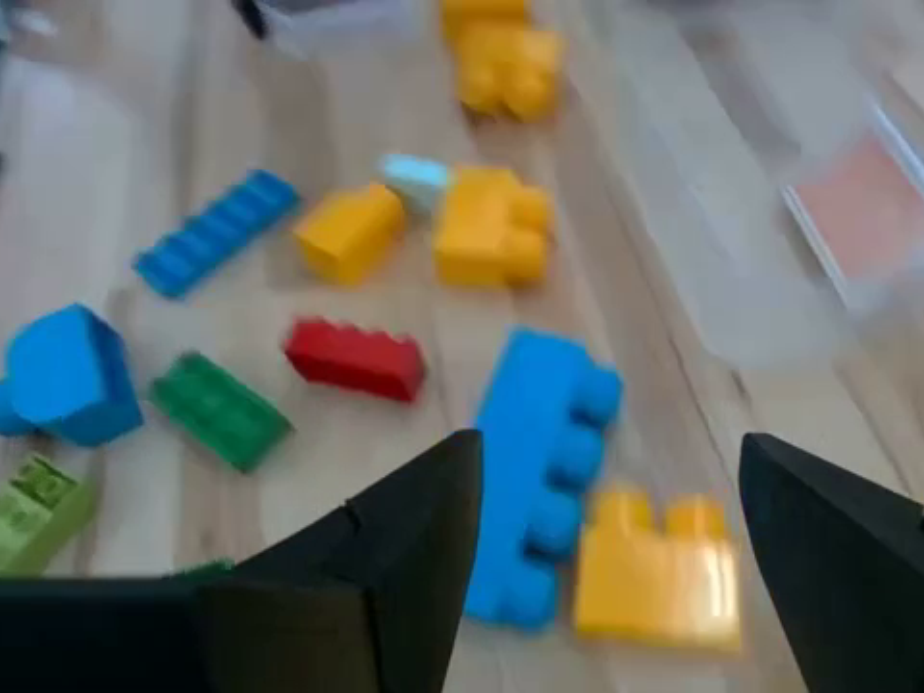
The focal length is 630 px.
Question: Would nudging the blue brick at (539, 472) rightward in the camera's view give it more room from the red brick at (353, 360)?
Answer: yes

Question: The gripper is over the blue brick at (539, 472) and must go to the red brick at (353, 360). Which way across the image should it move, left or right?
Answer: left

